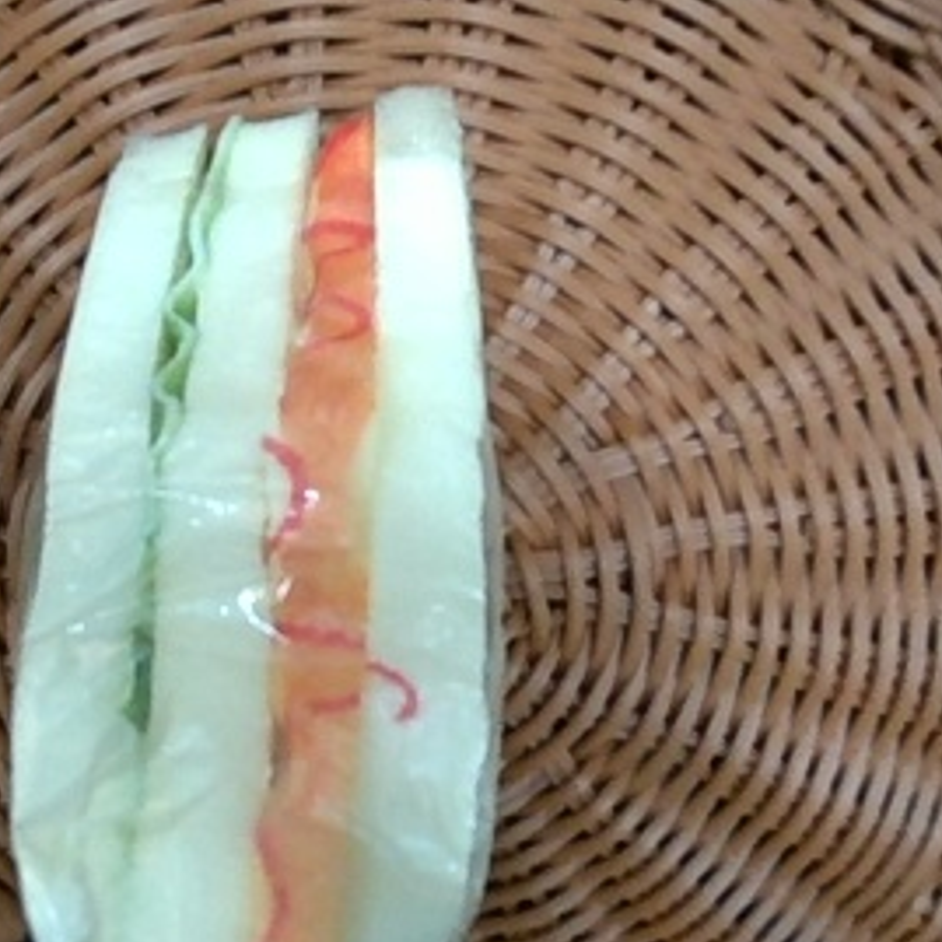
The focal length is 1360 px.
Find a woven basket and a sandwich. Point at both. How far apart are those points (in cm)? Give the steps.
Woven basket: at (908, 520), depth ~ 20.7 cm
Sandwich: at (260, 761), depth ~ 13.6 cm
Offset across the image ~ 9.7 cm
Depth offset = 20.7 - 13.6 = 7.1 cm
Distance = sqrt(offset across the image**2 + depth offset**2) = sqrt(9.7**2 + 7.1**2) = 12.0 cm
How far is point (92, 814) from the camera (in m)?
0.14
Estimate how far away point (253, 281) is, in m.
0.17
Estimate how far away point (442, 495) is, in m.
0.15
